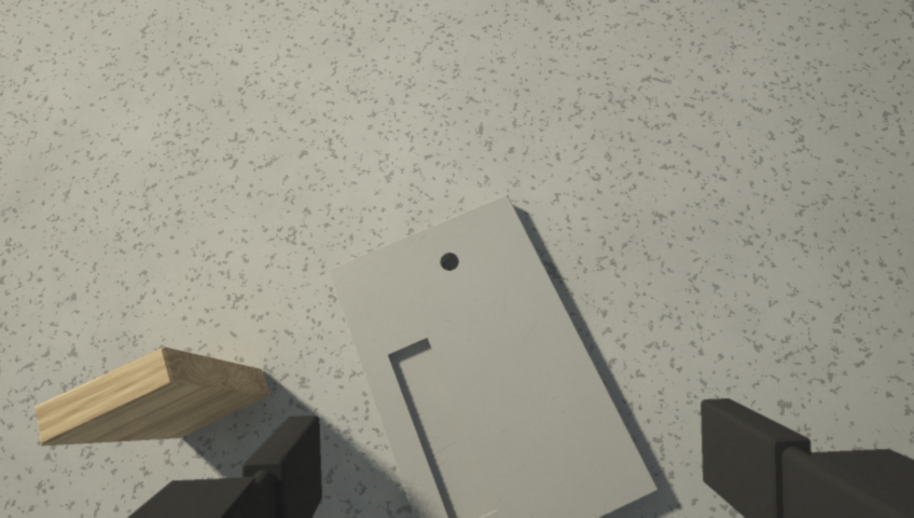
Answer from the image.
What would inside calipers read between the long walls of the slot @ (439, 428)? 0.019 m
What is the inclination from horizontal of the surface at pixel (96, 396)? 0 degrees
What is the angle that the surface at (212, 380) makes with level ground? 90 degrees
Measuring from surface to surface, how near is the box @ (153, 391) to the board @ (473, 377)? 0.044 m
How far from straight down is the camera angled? 19 degrees
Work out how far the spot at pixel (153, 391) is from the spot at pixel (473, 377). 0.118 m
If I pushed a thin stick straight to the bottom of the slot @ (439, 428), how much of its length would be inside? 0.004 m
